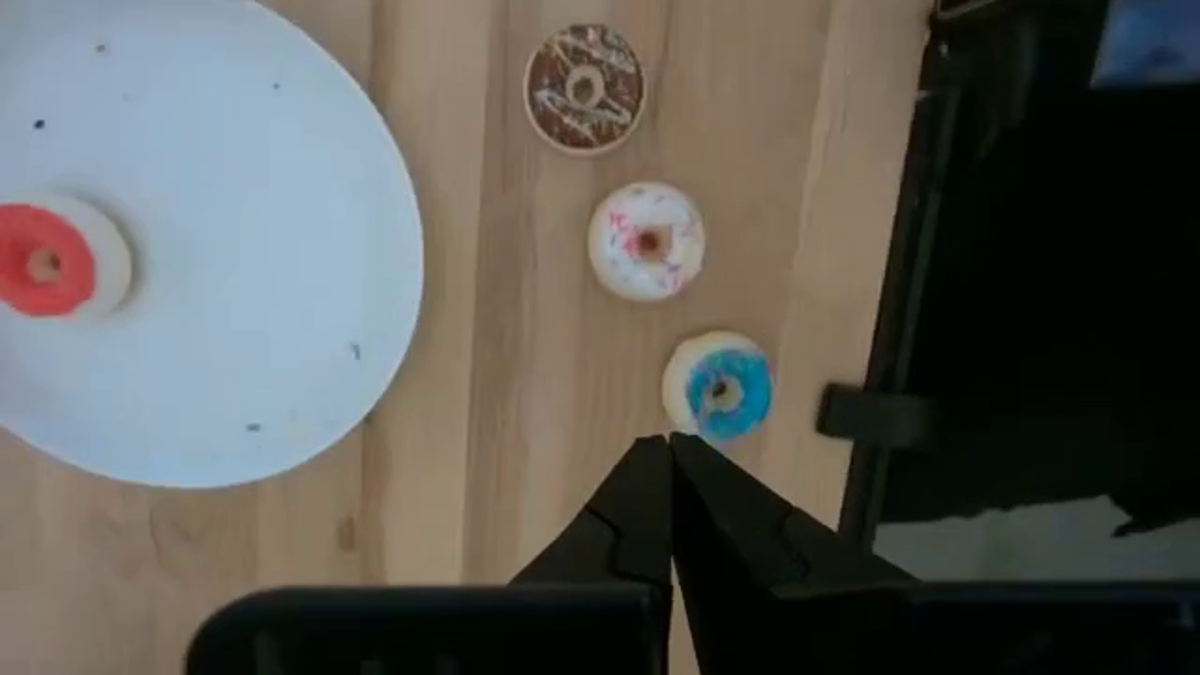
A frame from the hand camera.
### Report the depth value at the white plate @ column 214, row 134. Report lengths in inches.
I'd say 9.4 inches.

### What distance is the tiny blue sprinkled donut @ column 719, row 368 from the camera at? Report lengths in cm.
It's 25.9 centimeters away.

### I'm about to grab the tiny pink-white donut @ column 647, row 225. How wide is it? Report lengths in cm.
Around 4.7 centimeters across.

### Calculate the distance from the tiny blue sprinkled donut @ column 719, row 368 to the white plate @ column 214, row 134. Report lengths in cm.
My estimate is 22.5 centimeters.

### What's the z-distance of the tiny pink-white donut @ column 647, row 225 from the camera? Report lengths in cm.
Estimated at 24.6 centimeters.

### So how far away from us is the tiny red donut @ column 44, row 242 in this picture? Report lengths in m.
The tiny red donut @ column 44, row 242 sits about 0.223 meters away.

